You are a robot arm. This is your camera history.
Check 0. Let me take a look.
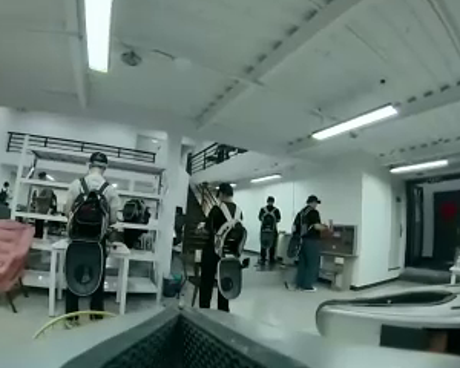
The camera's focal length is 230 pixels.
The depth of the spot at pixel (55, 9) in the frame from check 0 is 1.37 meters.
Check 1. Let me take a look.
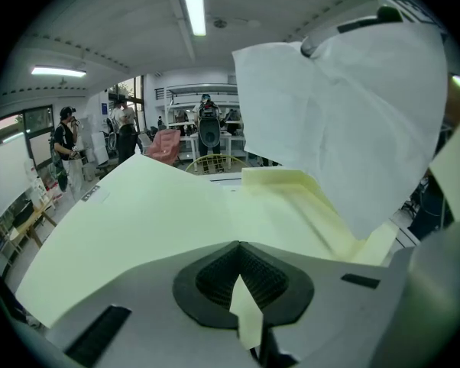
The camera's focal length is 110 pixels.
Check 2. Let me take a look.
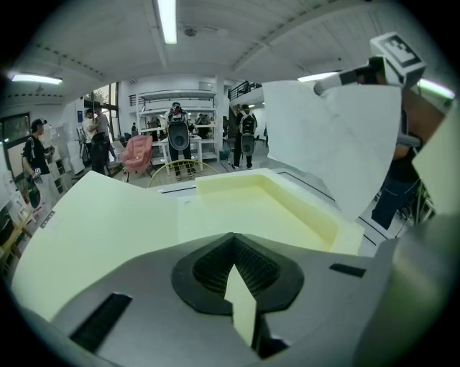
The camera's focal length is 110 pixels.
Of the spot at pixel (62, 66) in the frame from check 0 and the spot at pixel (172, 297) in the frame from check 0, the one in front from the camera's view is the spot at pixel (62, 66) in the frame from check 0.
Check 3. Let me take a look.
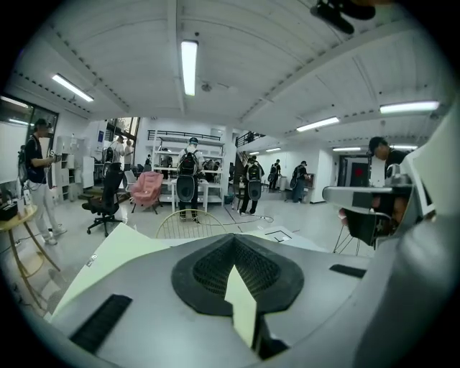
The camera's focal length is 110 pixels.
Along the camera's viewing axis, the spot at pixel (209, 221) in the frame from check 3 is 2.11 meters out.
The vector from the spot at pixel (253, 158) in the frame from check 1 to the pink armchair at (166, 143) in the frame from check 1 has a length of 2.23 meters.
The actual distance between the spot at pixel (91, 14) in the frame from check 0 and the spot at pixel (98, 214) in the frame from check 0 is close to 1.50 meters.
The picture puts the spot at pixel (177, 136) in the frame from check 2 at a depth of 1.43 meters.
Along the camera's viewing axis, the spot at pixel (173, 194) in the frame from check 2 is 0.29 meters out.
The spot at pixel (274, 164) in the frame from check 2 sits 3.09 meters from the camera.
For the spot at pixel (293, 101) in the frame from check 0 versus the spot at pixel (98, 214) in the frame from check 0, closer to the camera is the spot at pixel (98, 214) in the frame from check 0.
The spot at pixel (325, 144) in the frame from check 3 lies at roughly 3.74 meters from the camera.
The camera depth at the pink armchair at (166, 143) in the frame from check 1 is 2.37 meters.
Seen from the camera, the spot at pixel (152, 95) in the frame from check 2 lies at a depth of 1.69 meters.
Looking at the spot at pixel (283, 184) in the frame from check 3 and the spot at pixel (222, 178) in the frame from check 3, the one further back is the spot at pixel (283, 184) in the frame from check 3.
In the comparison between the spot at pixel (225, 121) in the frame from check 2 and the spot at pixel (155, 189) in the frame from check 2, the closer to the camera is the spot at pixel (155, 189) in the frame from check 2.
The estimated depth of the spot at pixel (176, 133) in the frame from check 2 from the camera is 1.42 meters.
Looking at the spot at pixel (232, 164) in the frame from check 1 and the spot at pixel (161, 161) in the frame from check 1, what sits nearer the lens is the spot at pixel (161, 161) in the frame from check 1.
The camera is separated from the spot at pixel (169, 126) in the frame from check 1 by 2.38 meters.
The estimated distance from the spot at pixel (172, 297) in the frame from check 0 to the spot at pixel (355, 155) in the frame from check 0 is 4.38 meters.
